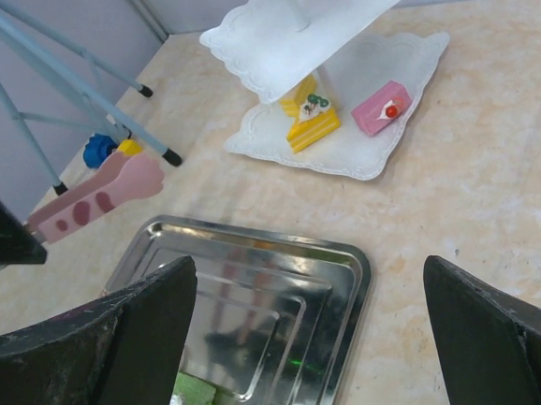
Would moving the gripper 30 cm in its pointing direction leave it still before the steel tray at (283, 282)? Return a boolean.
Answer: false
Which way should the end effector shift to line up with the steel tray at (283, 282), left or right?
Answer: left
